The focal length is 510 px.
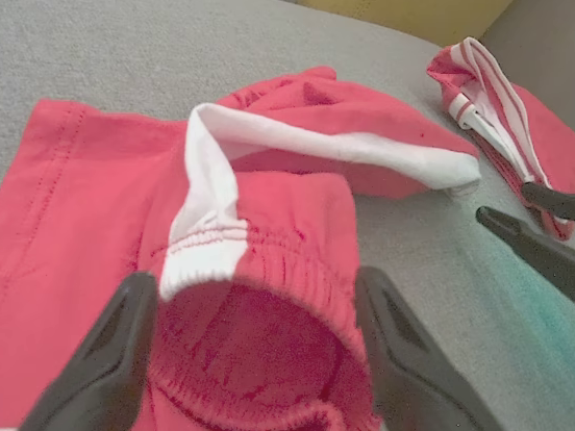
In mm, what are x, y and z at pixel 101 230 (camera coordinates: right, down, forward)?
(-63, 5, 167)

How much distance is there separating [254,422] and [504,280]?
23.9cm

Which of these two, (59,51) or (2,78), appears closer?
(2,78)

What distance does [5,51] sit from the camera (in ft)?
0.738

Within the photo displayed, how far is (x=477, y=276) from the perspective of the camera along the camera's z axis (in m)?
0.310

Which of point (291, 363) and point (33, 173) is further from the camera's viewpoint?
point (33, 173)

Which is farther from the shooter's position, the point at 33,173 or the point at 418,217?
the point at 418,217

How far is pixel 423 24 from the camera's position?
759 millimetres

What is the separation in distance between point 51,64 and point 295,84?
0.115 metres

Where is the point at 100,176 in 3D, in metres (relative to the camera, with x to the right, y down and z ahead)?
(-0.071, -0.015, 0.190)

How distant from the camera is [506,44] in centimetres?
85.6

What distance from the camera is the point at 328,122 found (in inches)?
8.46

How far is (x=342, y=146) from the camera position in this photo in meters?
0.205

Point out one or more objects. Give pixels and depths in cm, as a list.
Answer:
- garment (55, 259): 16.1 cm

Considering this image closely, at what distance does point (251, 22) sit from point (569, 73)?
2.042 ft

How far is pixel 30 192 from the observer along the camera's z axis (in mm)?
178

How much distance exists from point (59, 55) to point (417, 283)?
0.701 ft

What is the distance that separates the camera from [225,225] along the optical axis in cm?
12.9
